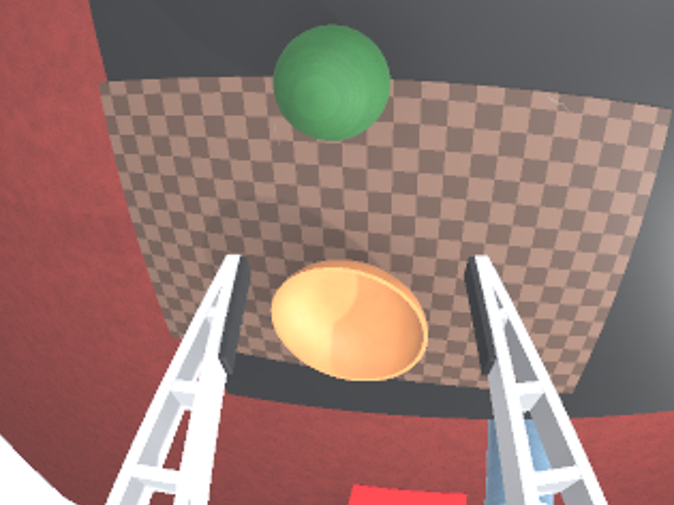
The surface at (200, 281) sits 391 mm from the camera.
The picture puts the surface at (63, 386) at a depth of 2231 mm.
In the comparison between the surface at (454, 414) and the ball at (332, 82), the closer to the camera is the ball at (332, 82).
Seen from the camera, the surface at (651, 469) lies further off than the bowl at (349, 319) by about 1111 mm.
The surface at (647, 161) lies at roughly 235 mm from the camera.
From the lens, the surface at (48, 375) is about 2222 mm away.
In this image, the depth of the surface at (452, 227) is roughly 299 mm.
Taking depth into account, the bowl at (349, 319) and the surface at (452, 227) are 118 mm apart.
